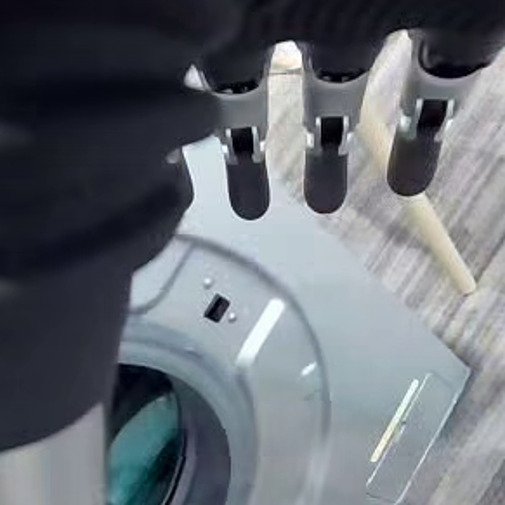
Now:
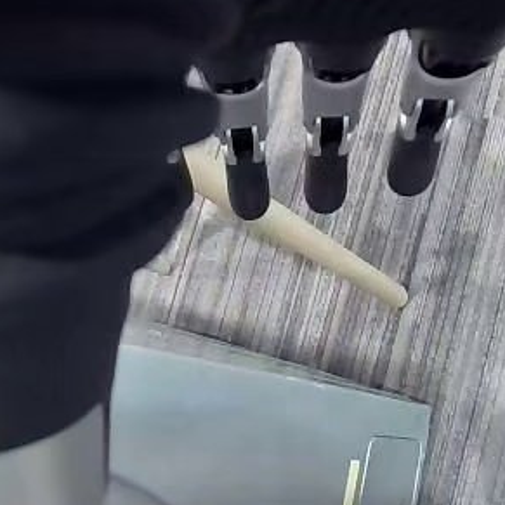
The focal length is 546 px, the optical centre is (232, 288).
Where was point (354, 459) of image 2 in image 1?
[416, 379]
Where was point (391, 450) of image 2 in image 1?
[437, 388]
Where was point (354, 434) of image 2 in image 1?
[423, 361]
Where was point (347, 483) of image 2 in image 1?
[407, 393]
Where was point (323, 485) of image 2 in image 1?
[395, 385]
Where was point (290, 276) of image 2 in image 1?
[378, 247]
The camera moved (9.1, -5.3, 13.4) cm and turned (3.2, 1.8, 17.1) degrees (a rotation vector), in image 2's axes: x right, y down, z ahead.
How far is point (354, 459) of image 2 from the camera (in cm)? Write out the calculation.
Same point in image 1: (416, 379)
Lens distortion: small
Without the rotation = (416, 379) rotated by (-3.2, -1.8, -17.1) degrees = (422, 353)
Shift in y = 353 − 459 = -106 px
Pixels from centre = 353 − 288 = 65 px
Depth = (focal length × move down − pixels from centre × move ahead) / shift = (546 × (-5.3) − 65 × 13.4) / (-106) = (-2893.8 − 871) / (-106) = -3764.8 / (-106) = 35.5 cm
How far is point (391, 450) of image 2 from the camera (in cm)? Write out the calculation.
Same point in image 1: (437, 388)
Lens distortion: small
Without the rotation = (437, 388) rotated by (-3.2, -1.8, -17.1) degrees = (444, 356)
Shift in y = 356 − 450 = -94 px
Pixels from centre = 356 − 288 = 68 px
Depth = (focal length × move down − pixels from centre × move ahead) / shift = (546 × (-5.3) − 68 × 13.4) / (-94) = (-2893.8 − 911.2) / (-94) = -3805 / (-94) = 40.5 cm
